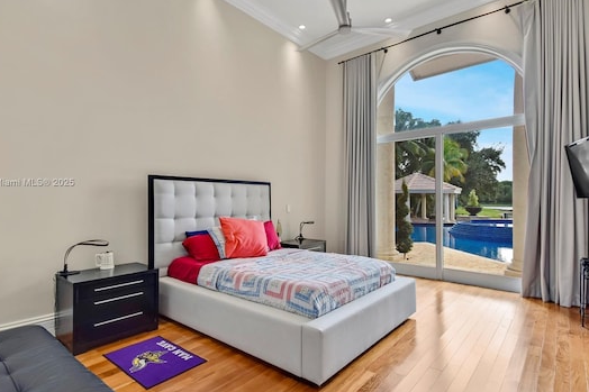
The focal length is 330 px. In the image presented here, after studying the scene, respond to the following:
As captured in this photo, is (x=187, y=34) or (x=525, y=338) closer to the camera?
(x=525, y=338)

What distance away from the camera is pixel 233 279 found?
2.81 m

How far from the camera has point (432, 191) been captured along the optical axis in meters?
4.97

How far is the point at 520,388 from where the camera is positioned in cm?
214

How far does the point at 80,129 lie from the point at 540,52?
5.04 meters

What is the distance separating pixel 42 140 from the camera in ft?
9.02

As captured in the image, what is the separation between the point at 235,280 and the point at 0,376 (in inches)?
60.1

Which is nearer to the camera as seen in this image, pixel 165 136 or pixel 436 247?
pixel 165 136

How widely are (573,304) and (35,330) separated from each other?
16.1 ft

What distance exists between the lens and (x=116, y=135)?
320 cm

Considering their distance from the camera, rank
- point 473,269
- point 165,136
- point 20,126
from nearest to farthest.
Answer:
point 20,126, point 165,136, point 473,269

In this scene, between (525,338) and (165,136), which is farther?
(165,136)

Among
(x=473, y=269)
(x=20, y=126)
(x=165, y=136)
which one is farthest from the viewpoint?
(x=473, y=269)

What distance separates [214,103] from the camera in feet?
13.4

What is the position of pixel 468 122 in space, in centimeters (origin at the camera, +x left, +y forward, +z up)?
(-243, 464, 103)

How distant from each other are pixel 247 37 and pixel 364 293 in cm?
367

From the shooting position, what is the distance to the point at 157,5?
3.49 meters

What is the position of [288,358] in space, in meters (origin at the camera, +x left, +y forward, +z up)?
(0.04, 2.25, -1.08)

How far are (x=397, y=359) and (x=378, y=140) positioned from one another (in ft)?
12.2

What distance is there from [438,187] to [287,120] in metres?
2.48

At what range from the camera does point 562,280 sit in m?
3.68

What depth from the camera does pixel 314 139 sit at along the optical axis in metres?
5.74

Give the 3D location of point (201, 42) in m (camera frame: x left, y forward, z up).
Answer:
(1.12, 3.92, 1.87)
